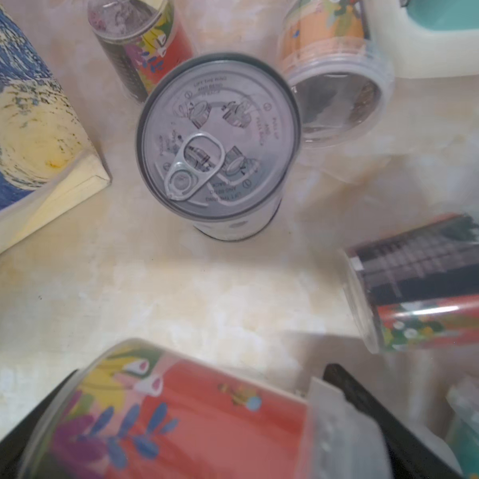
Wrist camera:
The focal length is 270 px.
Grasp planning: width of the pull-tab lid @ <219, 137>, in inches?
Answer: 2.9
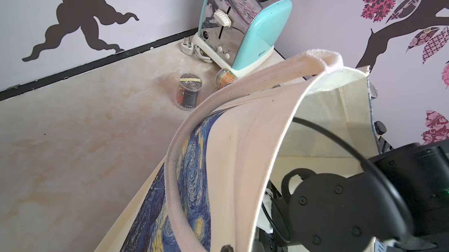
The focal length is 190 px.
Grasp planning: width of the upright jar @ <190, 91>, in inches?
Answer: 1.9
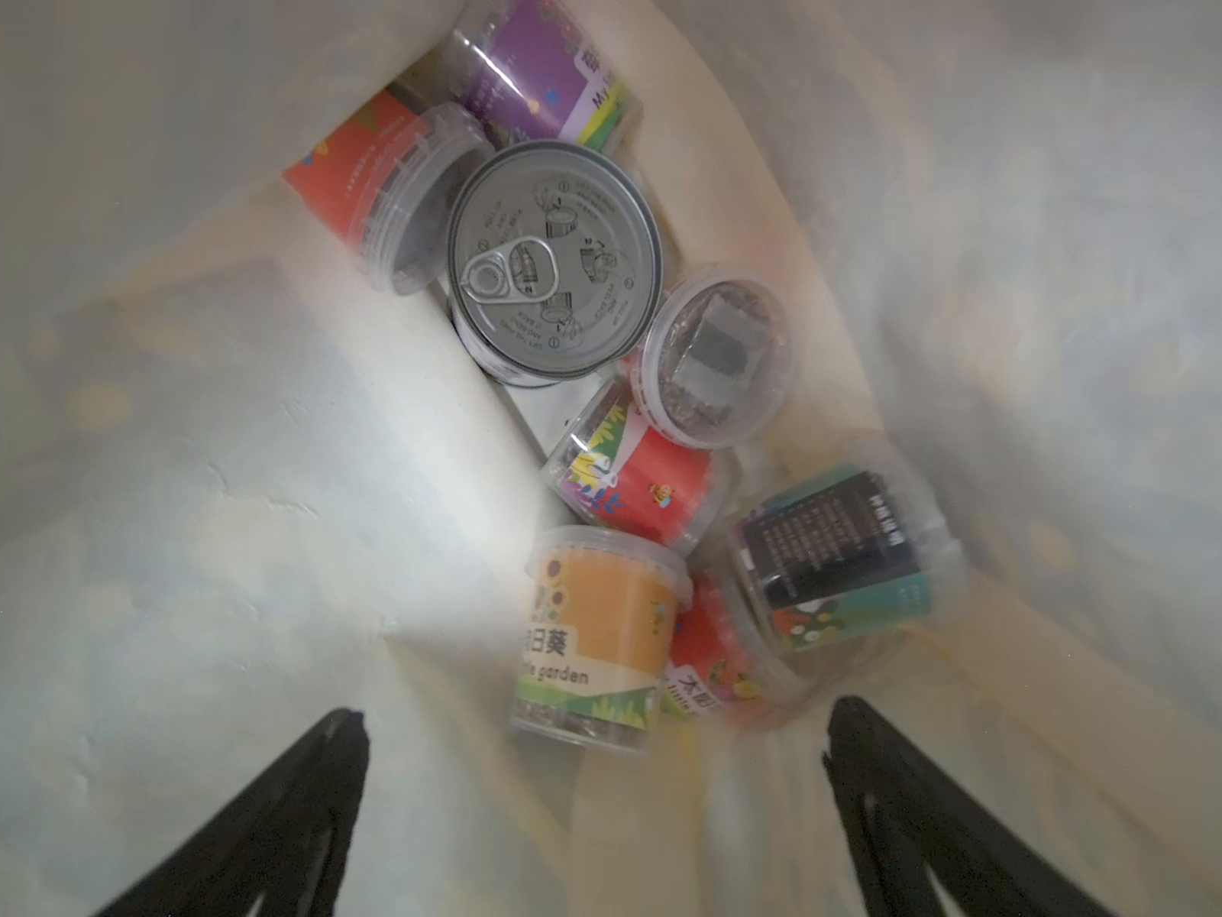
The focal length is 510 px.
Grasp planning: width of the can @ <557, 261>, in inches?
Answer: 3.0
